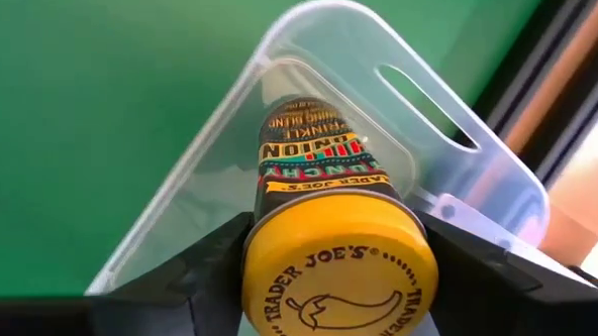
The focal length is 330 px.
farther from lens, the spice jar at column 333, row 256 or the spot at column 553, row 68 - The spot at column 553, row 68
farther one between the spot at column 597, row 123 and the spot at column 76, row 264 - The spot at column 597, row 123
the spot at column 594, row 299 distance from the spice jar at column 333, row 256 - 4.2 cm
